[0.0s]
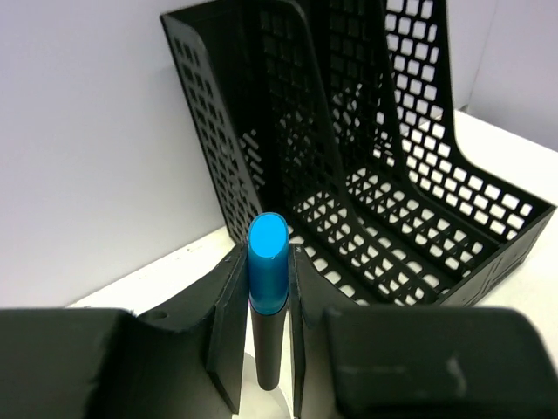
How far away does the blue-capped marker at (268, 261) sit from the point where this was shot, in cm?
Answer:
12.5
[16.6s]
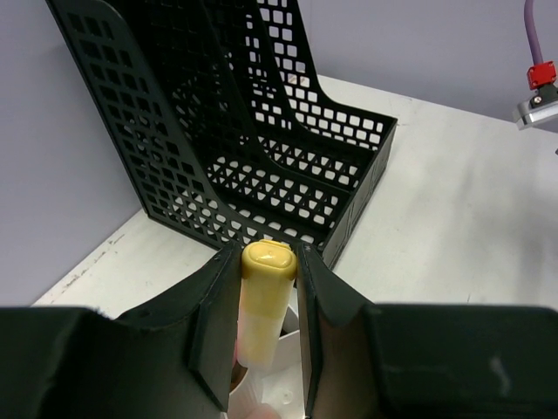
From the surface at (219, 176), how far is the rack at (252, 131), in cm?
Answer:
14.2
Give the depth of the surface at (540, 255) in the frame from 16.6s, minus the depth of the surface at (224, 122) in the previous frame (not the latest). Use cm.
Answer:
14.8
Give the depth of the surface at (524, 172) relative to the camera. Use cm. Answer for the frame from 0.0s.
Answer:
49.0
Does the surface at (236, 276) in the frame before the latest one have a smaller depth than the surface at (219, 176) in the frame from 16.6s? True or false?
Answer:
true
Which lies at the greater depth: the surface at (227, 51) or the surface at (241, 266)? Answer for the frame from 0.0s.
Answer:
surface at (227, 51)
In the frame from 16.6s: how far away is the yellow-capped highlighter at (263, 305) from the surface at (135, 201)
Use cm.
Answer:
37.7
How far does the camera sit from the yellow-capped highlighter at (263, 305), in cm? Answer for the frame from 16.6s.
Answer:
14.4
